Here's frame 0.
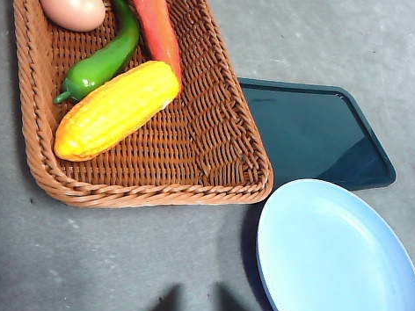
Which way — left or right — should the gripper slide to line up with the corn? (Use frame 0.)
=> left
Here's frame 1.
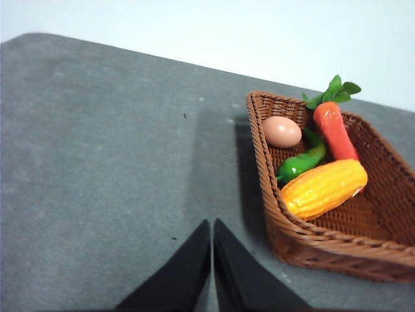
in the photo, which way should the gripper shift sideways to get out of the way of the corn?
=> left
